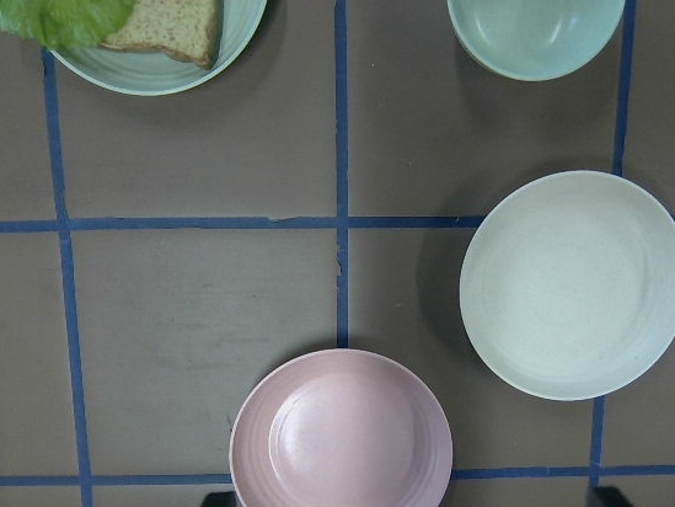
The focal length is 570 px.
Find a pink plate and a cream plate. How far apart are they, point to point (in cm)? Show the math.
Pink plate: at (342, 446), depth: about 53.8 cm
Cream plate: at (574, 288), depth: about 51.4 cm
Gap across the image: about 25.7 cm
Depth gap = 53.8 - 51.4 = 2.4 cm
Straight-line distance = sqrt(gap across the image^2 + depth gap^2) = sqrt(25.7^2 + 2.4^2) = 25.8 cm
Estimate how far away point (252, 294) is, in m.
0.512
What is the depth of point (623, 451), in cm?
54.9
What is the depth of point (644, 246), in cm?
50.4
